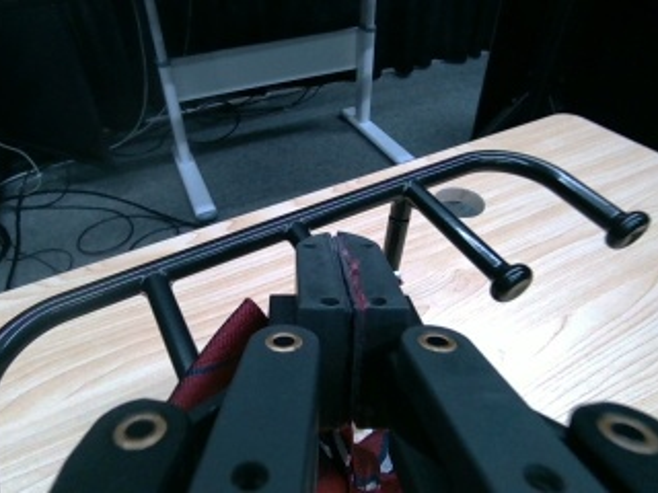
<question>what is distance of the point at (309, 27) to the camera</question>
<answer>~1643 millimetres</answer>
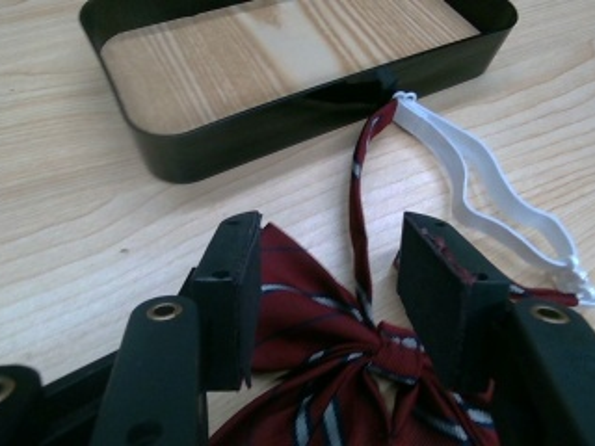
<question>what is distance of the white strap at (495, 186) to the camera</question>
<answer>~178 millimetres</answer>
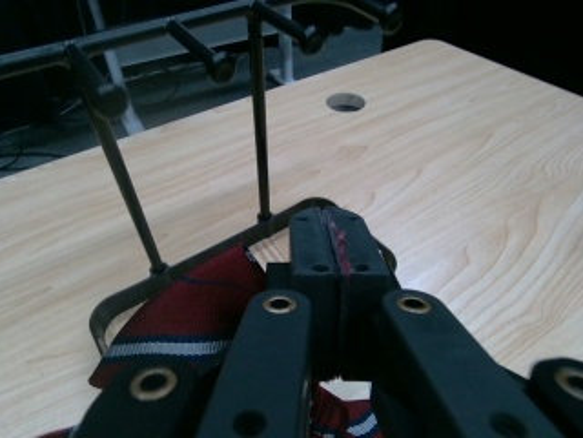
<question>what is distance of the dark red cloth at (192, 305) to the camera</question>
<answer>~122 millimetres</answer>
